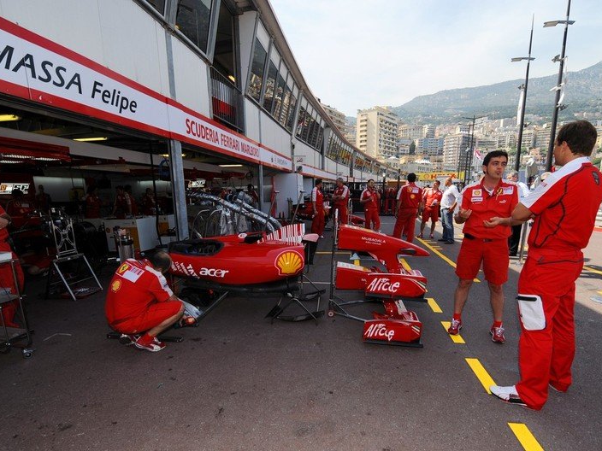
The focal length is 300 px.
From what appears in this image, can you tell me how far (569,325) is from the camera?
234 centimetres

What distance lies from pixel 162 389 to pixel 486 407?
8.88 feet

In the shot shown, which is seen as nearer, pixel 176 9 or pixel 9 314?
pixel 9 314

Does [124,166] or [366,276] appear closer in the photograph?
[366,276]

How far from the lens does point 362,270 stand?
3.81 m

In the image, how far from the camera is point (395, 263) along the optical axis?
12.7 ft

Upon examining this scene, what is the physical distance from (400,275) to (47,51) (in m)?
4.64

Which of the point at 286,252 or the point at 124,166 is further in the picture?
the point at 124,166

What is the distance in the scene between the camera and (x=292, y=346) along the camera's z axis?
130 inches

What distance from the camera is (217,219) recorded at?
7084mm

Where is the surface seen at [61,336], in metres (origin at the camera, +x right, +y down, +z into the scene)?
(-2.86, 1.33, 3.65)

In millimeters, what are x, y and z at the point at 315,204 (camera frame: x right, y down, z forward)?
(444, -638, 9100)

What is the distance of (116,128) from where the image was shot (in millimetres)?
4503

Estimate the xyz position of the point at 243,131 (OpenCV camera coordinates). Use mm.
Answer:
(-1864, -3073, 9763)

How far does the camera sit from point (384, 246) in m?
3.81

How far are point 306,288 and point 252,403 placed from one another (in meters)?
2.82

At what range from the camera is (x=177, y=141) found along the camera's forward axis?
5.79m

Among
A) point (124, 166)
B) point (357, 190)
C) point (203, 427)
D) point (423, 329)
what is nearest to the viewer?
point (203, 427)

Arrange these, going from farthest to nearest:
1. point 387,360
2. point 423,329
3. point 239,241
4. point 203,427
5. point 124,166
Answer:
point 124,166 > point 239,241 > point 423,329 > point 387,360 > point 203,427

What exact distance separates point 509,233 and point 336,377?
2239 mm

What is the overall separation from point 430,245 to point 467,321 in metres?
5.10

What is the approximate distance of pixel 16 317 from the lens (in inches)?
170

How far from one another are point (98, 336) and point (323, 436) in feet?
9.87
